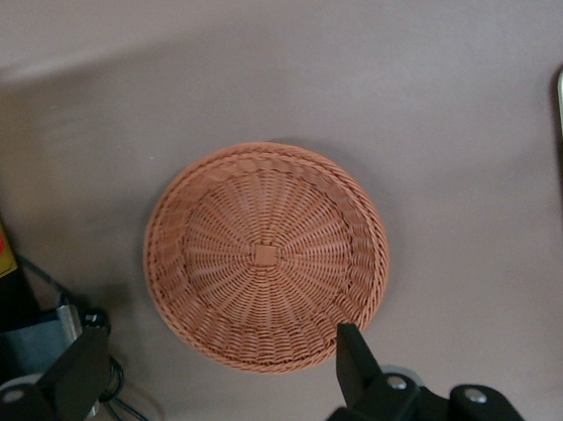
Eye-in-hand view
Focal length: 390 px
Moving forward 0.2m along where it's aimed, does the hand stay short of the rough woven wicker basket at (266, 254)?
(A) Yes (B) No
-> (A) Yes
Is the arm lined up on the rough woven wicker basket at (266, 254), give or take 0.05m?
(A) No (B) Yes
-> (A) No
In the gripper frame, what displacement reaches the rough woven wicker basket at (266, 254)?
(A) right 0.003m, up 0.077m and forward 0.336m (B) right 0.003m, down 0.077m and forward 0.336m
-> (B) right 0.003m, down 0.077m and forward 0.336m
